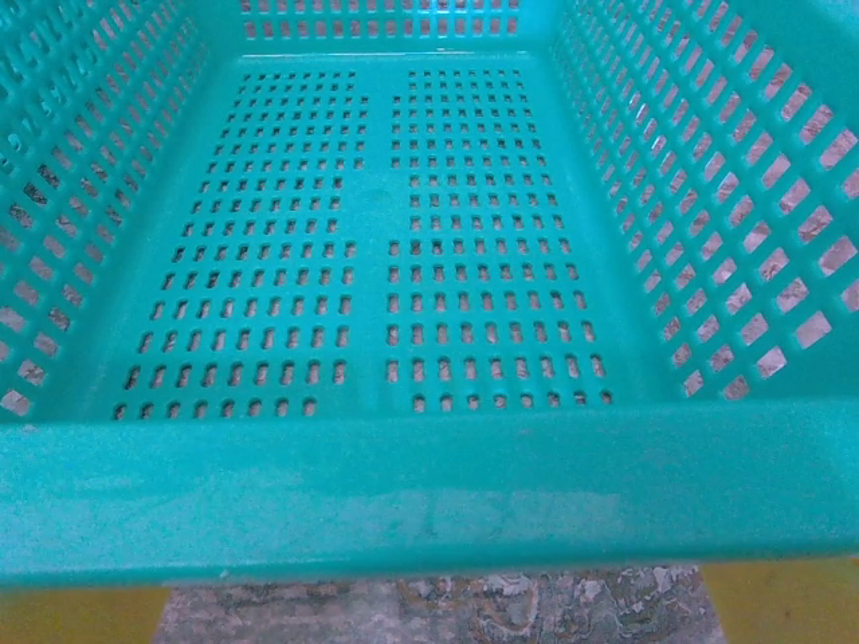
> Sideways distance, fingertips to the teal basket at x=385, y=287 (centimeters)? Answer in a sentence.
The horizontal offset in the image from the tool tip to the teal basket at x=385, y=287 is 1.8 cm left.
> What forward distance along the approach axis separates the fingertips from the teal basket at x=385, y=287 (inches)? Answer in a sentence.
The along-axis distance from the fingertips to the teal basket at x=385, y=287 works out to 4.9 in.
